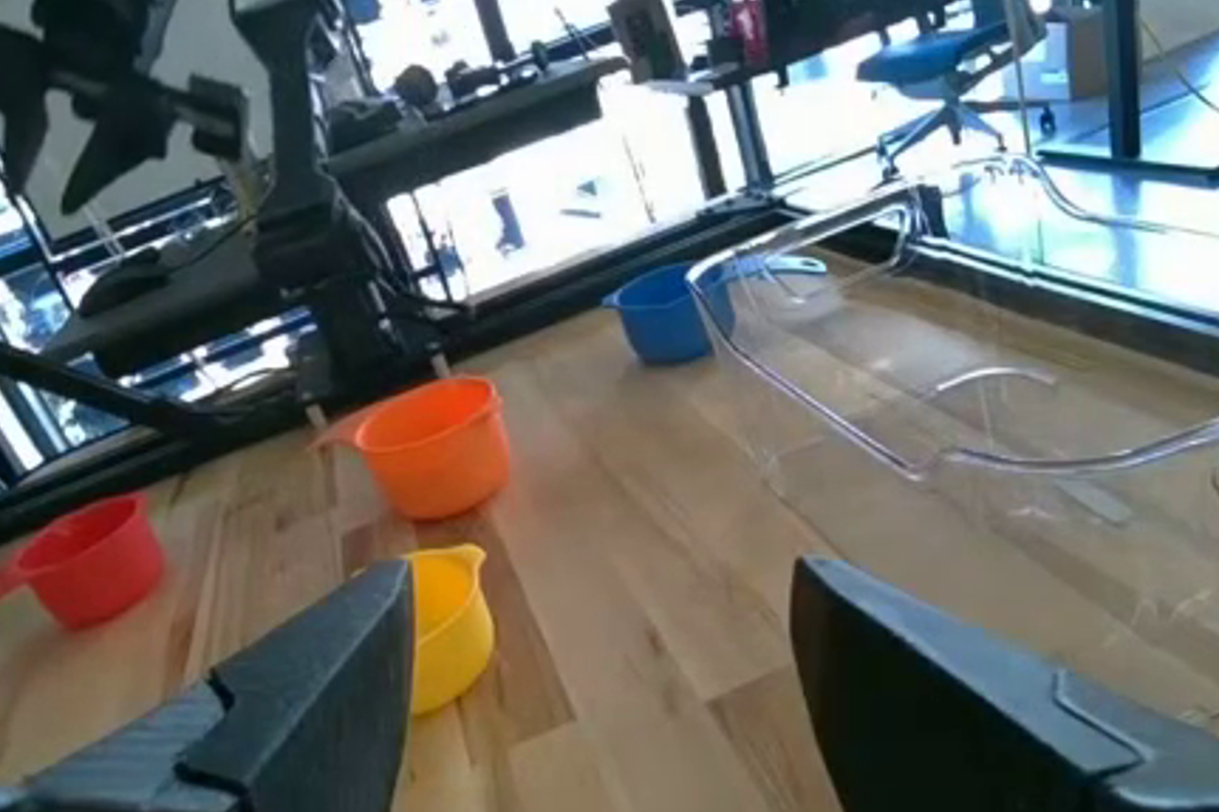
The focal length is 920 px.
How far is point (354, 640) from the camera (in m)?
0.081
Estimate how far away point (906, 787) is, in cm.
8.1
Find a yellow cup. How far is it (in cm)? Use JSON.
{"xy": [456, 629], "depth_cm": 36.7}
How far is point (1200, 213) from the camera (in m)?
2.378
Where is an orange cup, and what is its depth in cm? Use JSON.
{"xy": [448, 408], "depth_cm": 54.9}
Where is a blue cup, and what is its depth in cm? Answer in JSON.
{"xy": [663, 323], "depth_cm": 59.7}
